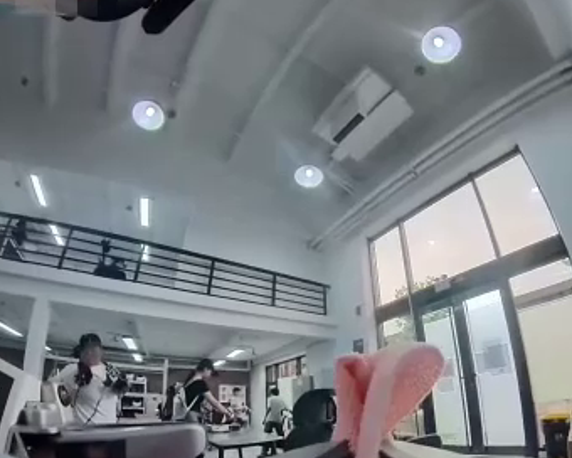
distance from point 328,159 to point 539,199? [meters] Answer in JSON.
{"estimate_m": 4.242}

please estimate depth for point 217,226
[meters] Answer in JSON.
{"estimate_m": 5.876}

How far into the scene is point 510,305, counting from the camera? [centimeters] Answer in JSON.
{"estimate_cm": 242.5}

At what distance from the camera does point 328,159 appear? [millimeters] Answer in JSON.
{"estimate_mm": 5897}

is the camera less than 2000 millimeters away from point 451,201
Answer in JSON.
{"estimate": false}

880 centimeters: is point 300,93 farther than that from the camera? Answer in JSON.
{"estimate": false}

